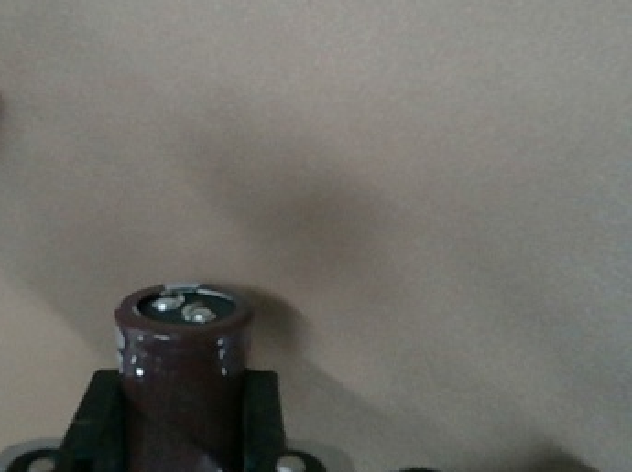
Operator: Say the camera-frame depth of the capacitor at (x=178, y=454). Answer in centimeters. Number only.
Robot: 14.8
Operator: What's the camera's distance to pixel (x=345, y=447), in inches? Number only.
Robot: 7.2
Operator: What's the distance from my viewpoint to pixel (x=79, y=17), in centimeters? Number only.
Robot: 15.9
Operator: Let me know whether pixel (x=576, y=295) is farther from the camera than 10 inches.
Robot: No.
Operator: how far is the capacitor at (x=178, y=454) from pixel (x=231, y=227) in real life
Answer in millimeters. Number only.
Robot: 52
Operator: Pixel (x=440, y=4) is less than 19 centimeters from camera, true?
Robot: Yes.
